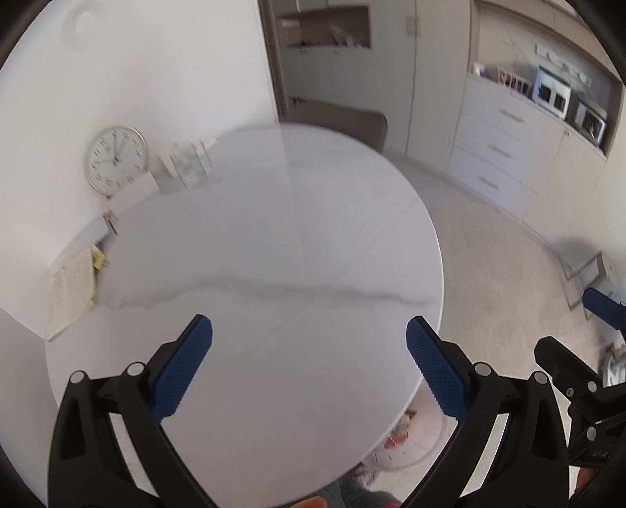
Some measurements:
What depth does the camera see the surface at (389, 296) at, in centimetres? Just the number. 39.7
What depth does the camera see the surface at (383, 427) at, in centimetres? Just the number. 27.1
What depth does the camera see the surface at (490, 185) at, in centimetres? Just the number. 141.3
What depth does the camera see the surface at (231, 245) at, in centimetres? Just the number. 50.5
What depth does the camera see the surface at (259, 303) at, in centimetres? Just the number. 41.7
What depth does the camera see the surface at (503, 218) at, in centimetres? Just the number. 141.4
